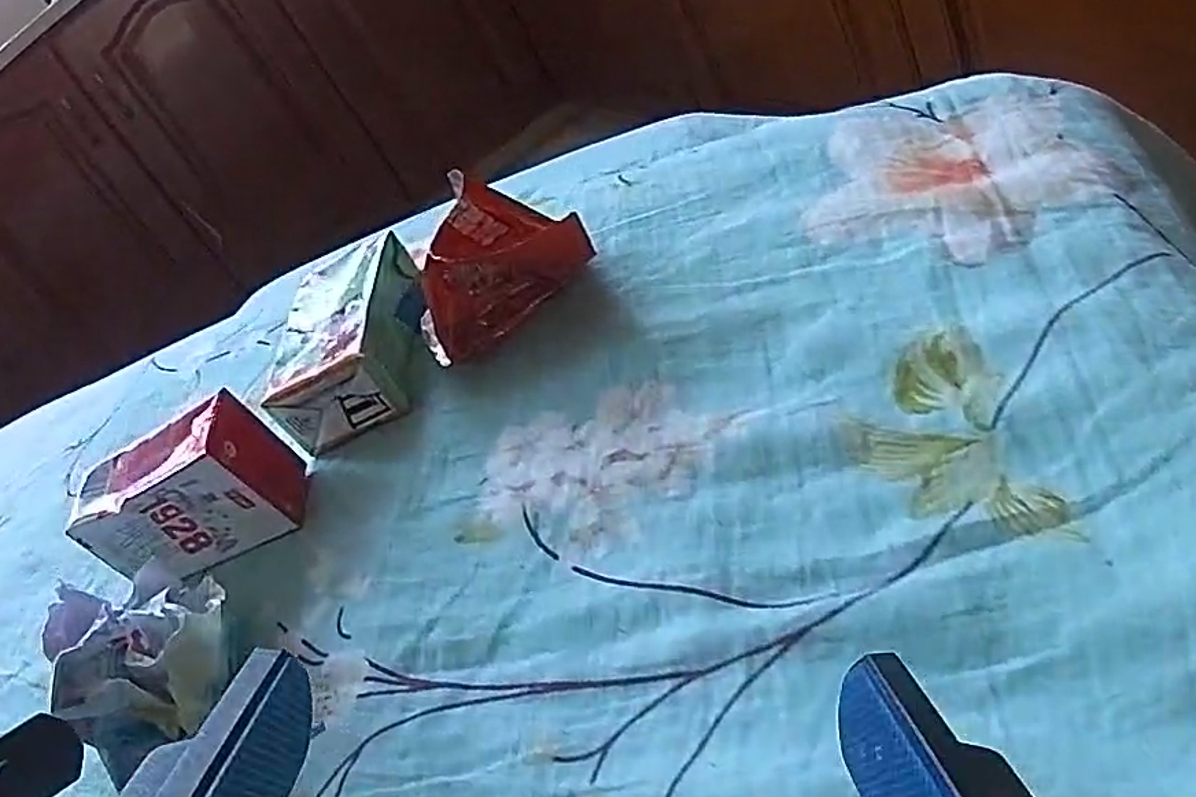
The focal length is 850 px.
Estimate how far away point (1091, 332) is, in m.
0.18
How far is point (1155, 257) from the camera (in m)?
0.18
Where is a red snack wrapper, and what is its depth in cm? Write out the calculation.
Pixel: (499, 258)
Opposite edges: (471, 358), (525, 206)
Size in pixels = √((525 - 471)² + (358 - 206)²) = 161 px
True size ≈ 5.7 cm
Depth = focal length · true size / size in pixels = 850 · 5.7 / 161 = 30.1 cm
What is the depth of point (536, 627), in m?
0.21
